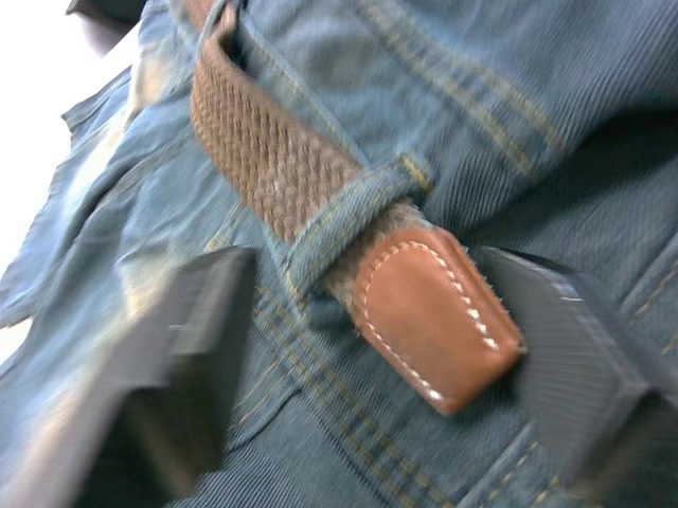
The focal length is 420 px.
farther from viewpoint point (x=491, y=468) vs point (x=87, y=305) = point (x=87, y=305)
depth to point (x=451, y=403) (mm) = 93
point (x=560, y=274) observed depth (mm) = 84
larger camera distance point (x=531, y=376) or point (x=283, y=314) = point (x=283, y=314)
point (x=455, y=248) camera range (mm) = 93
